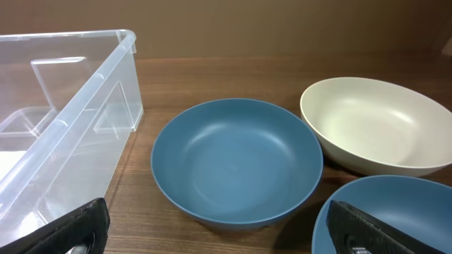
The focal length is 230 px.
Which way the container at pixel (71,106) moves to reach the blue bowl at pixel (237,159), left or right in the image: right.
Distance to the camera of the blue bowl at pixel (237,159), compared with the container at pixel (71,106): farther.
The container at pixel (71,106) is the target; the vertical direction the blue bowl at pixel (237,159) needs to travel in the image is up.
